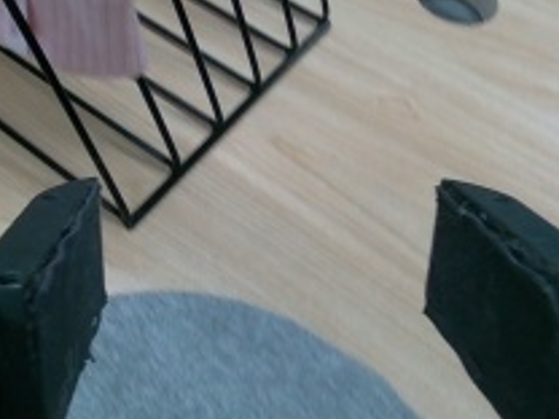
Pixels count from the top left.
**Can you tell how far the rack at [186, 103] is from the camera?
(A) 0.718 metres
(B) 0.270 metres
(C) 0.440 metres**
(B)

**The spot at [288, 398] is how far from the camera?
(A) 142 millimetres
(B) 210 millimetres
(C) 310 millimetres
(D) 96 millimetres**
(B)

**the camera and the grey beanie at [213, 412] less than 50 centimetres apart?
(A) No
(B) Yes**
(B)

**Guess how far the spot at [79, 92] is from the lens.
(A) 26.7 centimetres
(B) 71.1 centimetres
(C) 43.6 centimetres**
(A)

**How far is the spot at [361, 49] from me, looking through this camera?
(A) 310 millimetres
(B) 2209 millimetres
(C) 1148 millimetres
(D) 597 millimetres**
(A)

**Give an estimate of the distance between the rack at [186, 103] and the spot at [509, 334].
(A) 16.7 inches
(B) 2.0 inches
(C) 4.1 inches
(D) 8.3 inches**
(D)

